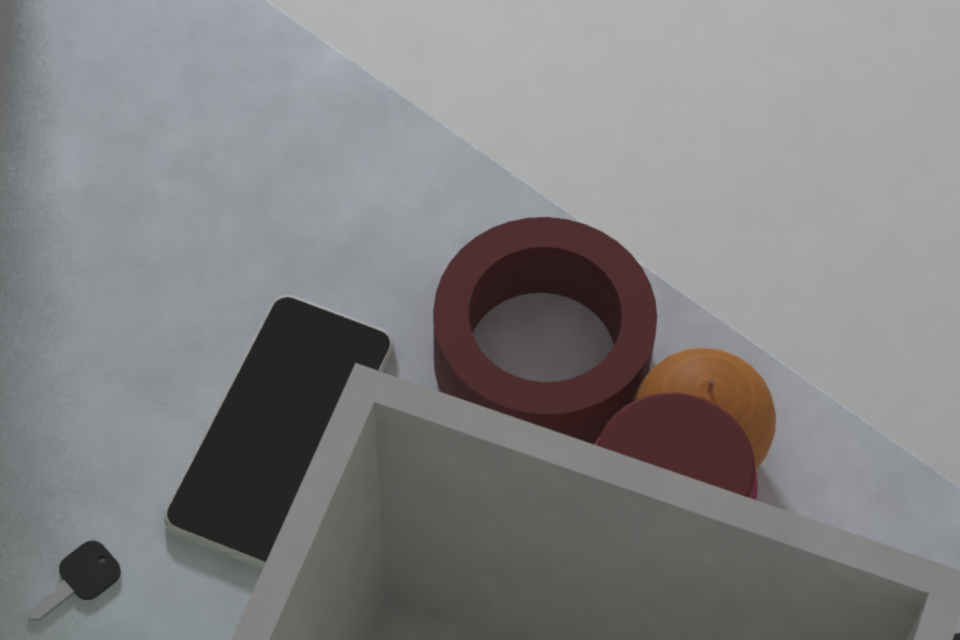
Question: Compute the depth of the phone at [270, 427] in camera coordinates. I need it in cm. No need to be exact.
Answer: 120cm

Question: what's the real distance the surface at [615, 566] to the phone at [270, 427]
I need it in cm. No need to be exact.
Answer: 24cm

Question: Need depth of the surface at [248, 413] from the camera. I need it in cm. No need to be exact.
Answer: 120cm

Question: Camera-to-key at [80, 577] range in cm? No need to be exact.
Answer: 117cm

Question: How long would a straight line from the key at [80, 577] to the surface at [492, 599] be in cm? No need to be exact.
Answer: 21cm

